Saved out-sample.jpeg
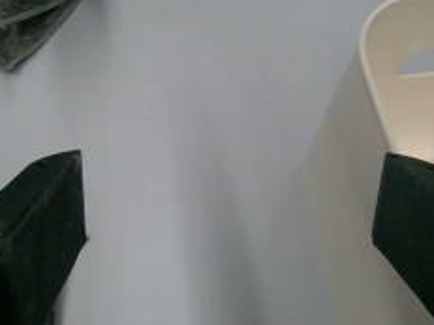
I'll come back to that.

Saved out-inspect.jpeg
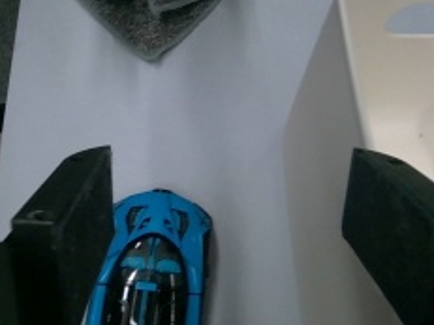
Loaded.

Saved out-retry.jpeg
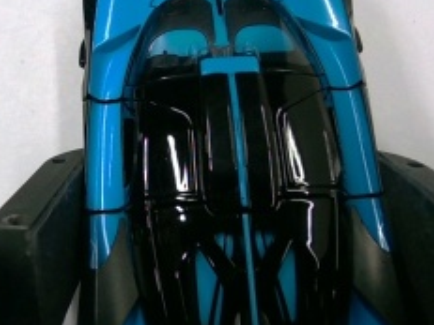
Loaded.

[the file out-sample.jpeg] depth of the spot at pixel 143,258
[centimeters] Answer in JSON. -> {"answer_cm": 27.3}
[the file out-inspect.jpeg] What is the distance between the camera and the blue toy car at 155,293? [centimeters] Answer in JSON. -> {"answer_cm": 22.2}
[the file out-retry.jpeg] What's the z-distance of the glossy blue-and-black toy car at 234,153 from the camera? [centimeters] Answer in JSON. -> {"answer_cm": 7.2}
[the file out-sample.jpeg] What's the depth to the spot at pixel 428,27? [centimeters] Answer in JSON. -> {"answer_cm": 20.2}
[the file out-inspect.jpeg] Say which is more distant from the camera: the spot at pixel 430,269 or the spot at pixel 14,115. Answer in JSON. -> {"answer": "spot at pixel 14,115"}
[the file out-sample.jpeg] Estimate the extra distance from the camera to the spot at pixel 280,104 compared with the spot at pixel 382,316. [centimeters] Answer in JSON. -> {"answer_cm": 14.0}
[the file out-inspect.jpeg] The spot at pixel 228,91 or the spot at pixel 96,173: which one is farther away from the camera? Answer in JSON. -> {"answer": "spot at pixel 228,91"}
